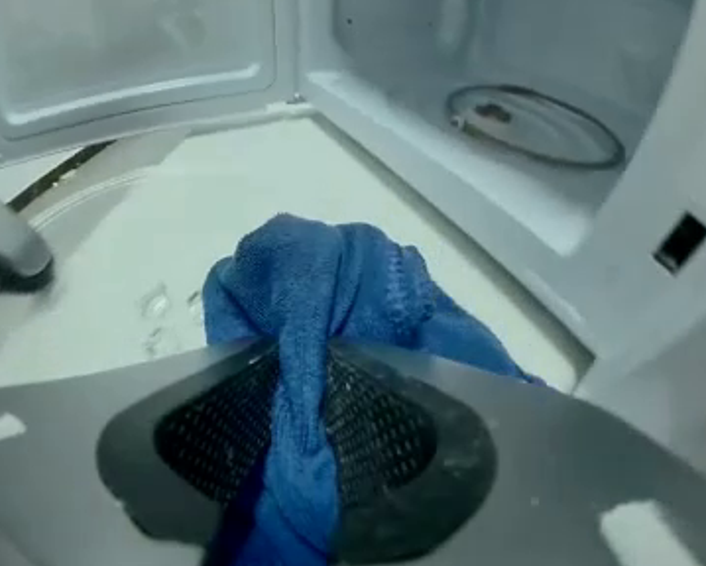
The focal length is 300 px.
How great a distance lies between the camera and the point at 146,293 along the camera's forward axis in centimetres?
14.4

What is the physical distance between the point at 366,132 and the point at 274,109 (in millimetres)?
126

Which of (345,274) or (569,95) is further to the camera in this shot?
(569,95)

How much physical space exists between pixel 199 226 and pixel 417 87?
0.835 ft

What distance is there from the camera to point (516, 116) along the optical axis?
0.239 m

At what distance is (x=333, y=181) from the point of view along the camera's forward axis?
0.728ft

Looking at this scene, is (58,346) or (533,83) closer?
(58,346)

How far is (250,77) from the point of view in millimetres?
225

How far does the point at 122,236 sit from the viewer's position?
0.162 metres

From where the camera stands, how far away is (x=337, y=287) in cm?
10.9

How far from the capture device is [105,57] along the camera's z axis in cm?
14.9

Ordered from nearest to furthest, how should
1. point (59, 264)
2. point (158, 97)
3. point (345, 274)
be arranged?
1. point (345, 274)
2. point (59, 264)
3. point (158, 97)

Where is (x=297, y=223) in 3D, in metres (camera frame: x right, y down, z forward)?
(-0.021, -0.022, 0.111)

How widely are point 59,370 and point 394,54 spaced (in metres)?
0.419

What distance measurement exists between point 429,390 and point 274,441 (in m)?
0.064

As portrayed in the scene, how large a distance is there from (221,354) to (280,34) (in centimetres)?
27.5

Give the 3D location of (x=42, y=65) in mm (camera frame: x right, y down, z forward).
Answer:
(-267, -166, 121)

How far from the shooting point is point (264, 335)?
108 mm

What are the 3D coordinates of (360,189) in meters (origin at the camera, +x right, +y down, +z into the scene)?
(0.007, -0.071, 0.220)

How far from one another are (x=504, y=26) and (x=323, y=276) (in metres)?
0.401

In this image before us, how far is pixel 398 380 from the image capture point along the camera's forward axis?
82 mm

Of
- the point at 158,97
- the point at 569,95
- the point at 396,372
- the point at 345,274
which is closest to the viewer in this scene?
the point at 396,372

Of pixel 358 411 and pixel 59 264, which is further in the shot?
pixel 59 264
